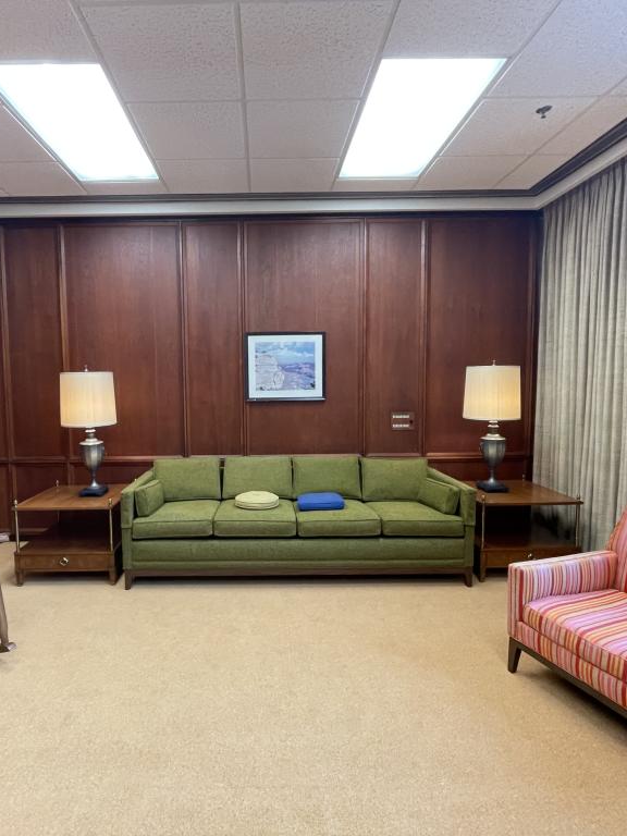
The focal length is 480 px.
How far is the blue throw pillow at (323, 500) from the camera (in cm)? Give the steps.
Endpoints: (295, 502), (345, 501)
Physical size ≈ 36.8 cm
Size in the image = √((345 − 295)² + (502 − 501)²) = 50 px
Depth = focal length × physical size / size in the image = 480 × 36.8 / 50 = 353.3 cm
